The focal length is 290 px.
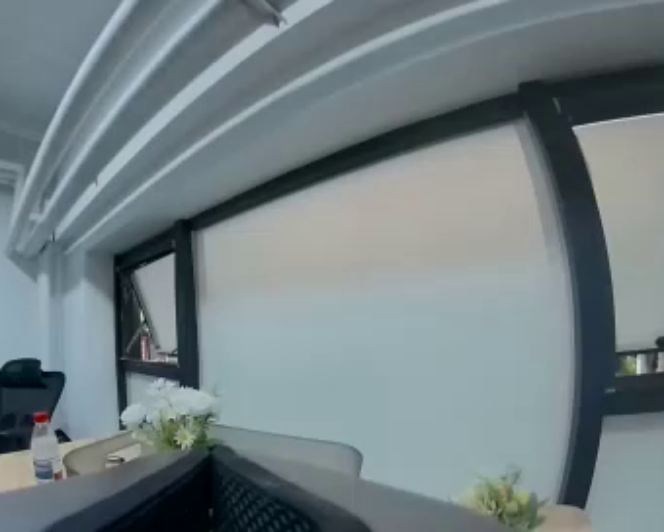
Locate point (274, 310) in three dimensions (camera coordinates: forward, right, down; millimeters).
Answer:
(1239, -238, 187)

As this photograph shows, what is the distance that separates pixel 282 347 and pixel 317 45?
3.629 feet

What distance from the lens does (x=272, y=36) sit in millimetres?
793

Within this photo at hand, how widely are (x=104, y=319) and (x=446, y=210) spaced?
2.14 m

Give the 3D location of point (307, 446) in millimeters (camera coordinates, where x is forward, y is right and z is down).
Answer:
(385, -20, 257)

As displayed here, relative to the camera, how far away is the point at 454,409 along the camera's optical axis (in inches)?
36.04

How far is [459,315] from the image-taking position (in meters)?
0.95

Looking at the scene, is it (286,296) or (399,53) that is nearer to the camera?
(399,53)

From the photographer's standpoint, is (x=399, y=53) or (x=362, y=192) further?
(x=362, y=192)

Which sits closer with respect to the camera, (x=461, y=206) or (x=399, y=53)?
(x=399, y=53)

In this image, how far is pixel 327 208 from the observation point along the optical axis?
118.9 centimetres

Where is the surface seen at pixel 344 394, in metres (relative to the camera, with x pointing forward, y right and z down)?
(1.069, 0.066, 0.467)

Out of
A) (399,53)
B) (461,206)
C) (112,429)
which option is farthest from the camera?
(112,429)

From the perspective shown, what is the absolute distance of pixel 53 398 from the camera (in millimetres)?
942

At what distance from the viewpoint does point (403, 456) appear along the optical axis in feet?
3.12

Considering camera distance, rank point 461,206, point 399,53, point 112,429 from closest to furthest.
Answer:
point 399,53, point 461,206, point 112,429

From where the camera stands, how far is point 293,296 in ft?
3.96

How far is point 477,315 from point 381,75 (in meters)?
0.73

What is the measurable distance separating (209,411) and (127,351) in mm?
1865

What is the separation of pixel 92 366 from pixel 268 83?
2.03 metres

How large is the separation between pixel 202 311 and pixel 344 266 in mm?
816

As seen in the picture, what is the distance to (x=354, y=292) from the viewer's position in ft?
3.63

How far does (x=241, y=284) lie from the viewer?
133.3 cm
